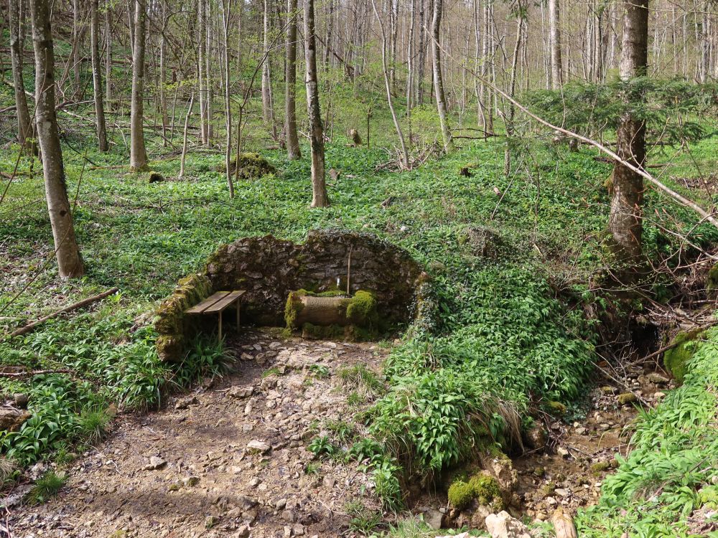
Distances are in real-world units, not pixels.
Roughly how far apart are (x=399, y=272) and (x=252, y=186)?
6816 mm

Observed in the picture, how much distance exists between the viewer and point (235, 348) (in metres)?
6.89

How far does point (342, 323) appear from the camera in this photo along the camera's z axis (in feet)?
24.0

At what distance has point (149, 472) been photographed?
474 centimetres

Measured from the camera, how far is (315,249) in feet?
25.4

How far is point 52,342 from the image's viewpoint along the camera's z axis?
601 cm

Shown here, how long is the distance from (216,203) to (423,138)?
26.4 ft

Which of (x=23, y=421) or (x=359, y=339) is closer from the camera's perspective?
(x=23, y=421)

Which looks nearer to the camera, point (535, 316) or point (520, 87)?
point (535, 316)

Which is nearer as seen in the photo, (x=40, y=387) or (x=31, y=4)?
(x=40, y=387)

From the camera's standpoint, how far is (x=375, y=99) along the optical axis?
801 inches

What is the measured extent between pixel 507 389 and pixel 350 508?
258 cm

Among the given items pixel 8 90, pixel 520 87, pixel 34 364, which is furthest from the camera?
pixel 520 87

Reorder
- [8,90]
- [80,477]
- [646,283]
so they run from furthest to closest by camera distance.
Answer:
[8,90]
[646,283]
[80,477]

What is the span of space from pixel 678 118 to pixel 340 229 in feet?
16.0

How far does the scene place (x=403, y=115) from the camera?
2434 centimetres

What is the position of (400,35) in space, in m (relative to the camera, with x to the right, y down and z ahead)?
(3.80, -21.49, 45.06)

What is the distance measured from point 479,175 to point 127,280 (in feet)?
29.3

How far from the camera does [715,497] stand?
137 inches

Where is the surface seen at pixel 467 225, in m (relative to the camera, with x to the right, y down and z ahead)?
(2.04, -0.82, 9.27)

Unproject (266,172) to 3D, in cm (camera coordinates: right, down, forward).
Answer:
(-269, -281, 1427)

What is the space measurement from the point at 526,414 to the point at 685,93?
4.63 m

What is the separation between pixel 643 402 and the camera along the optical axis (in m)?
6.17
